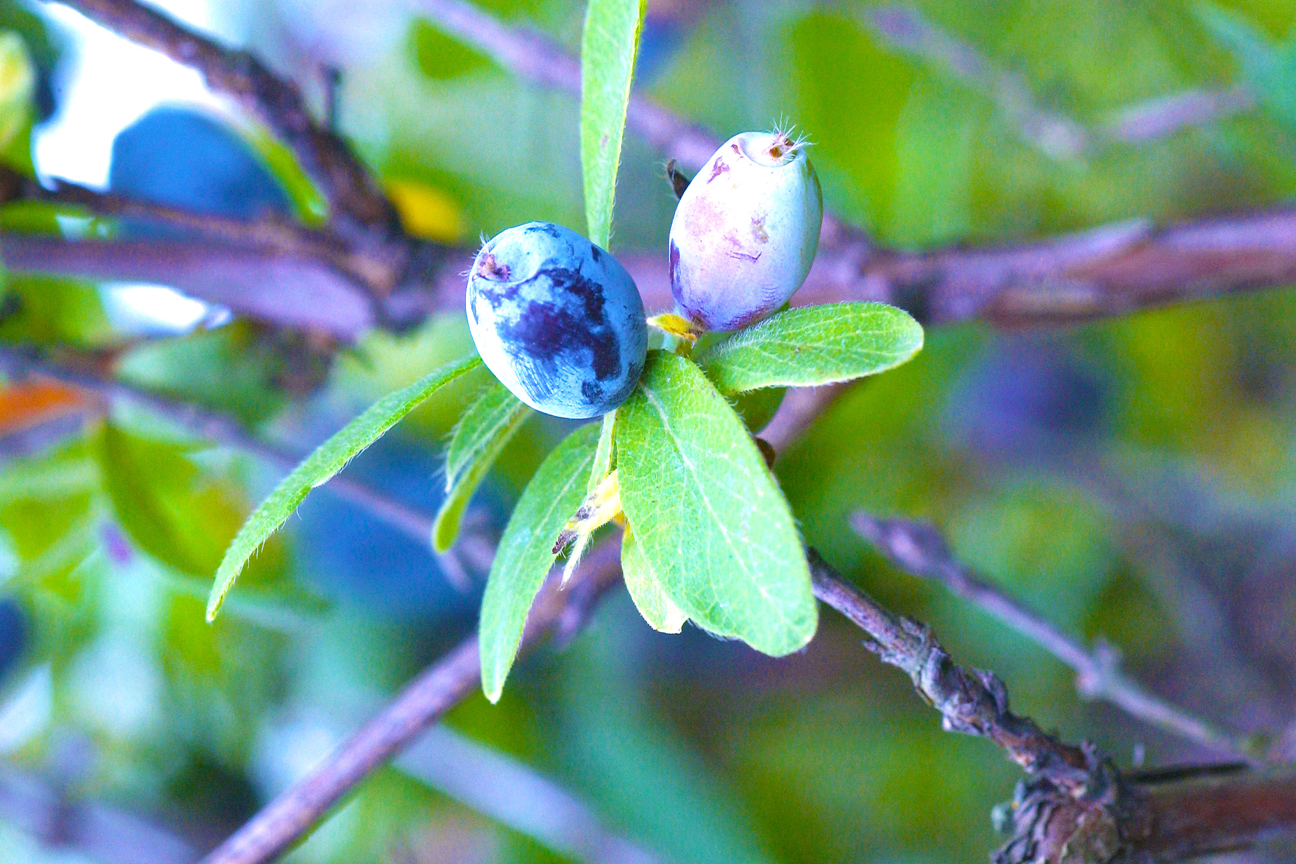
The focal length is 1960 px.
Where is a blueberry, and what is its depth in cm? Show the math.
Pixel: (745, 232)
Edges: (707, 329), (785, 134)
Size in the image = √((785 - 707)² + (329 - 134)²) = 210 px
Physical size ≈ 1.3 cm
Distance from the camera = focal length × physical size / size in the image = 1960 × 1.3 / 210 = 12.1 cm
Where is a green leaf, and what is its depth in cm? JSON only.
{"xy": [620, 17], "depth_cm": 12.7}
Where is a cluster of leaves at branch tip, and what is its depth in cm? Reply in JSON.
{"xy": [633, 359], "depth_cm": 12.0}
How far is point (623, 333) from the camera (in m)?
0.118
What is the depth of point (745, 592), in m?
0.111
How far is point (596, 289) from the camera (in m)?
0.118
